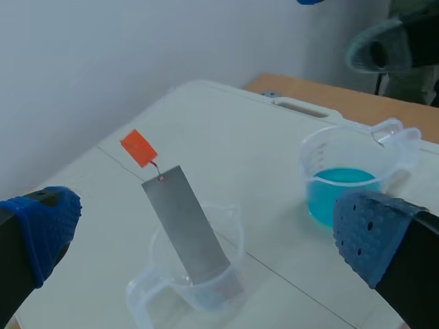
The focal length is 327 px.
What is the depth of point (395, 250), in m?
0.082
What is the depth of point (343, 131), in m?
0.364
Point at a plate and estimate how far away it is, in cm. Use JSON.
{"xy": [186, 230], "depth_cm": 33.7}
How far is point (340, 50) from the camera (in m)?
1.264
